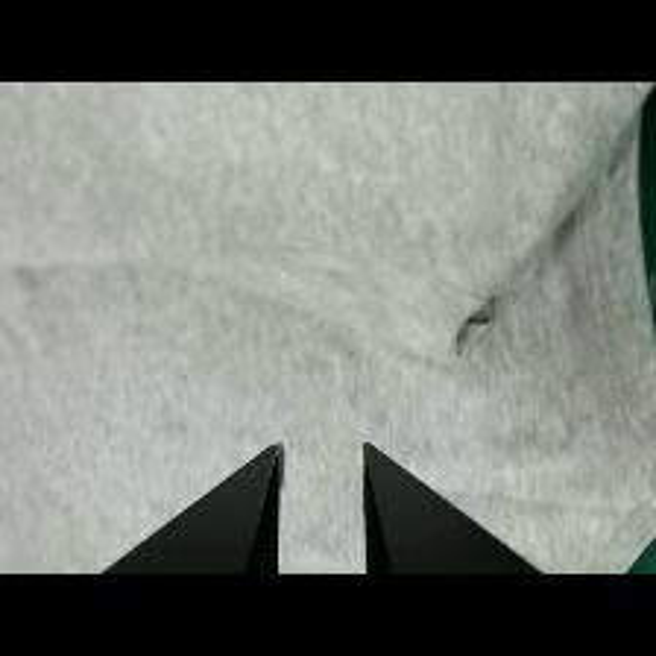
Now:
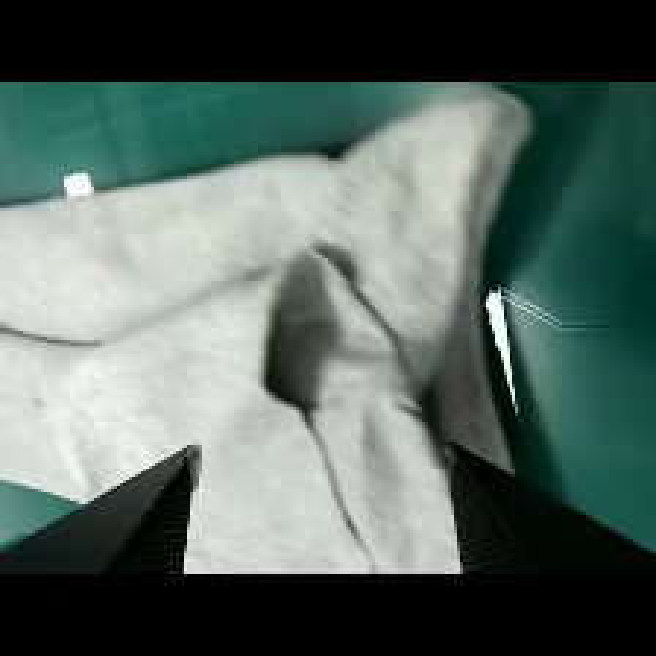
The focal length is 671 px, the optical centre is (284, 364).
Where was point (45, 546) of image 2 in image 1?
on the gripper
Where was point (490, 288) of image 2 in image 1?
moved
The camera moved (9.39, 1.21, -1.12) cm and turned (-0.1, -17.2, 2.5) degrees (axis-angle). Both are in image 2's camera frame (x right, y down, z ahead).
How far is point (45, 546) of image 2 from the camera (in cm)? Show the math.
Match in image 1: it moves with the camera, so can't triangulate
Depth ≈ 11.3 cm
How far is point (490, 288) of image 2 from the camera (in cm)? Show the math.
Match in image 1: it moved, so can't triangulate
Depth ≈ 23.4 cm
